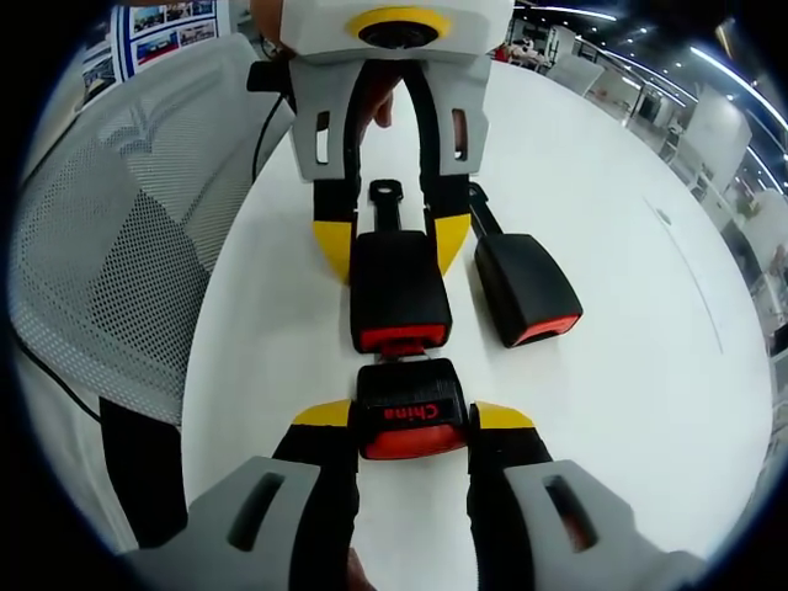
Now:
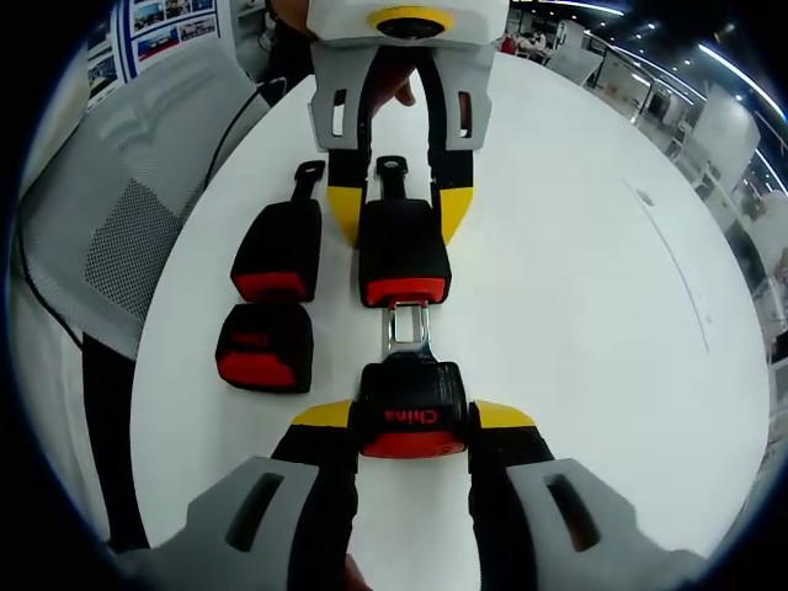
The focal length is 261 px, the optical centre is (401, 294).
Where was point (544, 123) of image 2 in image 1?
[575, 145]
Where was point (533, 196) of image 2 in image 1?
[588, 225]
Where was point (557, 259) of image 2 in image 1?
[615, 285]
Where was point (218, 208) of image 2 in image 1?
[267, 227]
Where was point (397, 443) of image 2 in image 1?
moved
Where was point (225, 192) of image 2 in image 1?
[271, 208]
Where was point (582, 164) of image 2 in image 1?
[614, 188]
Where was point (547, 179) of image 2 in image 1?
[594, 206]
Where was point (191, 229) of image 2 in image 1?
[232, 251]
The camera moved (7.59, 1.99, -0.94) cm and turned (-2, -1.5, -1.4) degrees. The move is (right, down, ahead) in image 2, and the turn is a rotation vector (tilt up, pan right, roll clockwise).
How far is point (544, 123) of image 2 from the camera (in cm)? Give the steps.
Match in image 1: (575, 145)
Lens distortion: too large to triangulate
Depth by eye ≈ 30.6 cm
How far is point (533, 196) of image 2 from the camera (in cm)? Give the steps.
Match in image 1: (588, 225)
Lens distortion: too large to triangulate
Depth by eye ≈ 21.8 cm
